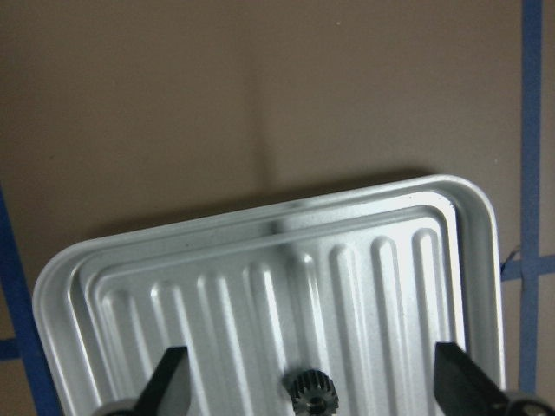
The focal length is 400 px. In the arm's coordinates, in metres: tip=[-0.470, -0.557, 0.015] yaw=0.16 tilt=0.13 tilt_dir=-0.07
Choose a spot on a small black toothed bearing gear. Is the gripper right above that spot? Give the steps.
Small black toothed bearing gear: at (313, 392)
Spot straight below the gripper: (298, 326)
Gap right in the image ≈ 0.005 m
Gap up in the image ≈ -0.030 m
Image right, in the arm's axes = (cos(yaw), sin(yaw)) = (cos(0.16), sin(0.16)) = (0.987, 0.159)
Image up, in the arm's axes = (-sin(yaw), cos(yaw)) = (-0.159, 0.987)
Move = gap right * image right + gap up * image up = 0.005 * (0.987, 0.159) + (-0.030) * (-0.159, 0.987) = (0.010, -0.029) m
New position = tip + move = (-0.470, -0.557) + (0.010, -0.029) = (-0.460, -0.586) m
Length of the move = sqrt(0.010^2 + (-0.029)^2) = 0.031 m
Lined up (within 0.02 m)? 0.031 >= 0.02, so no
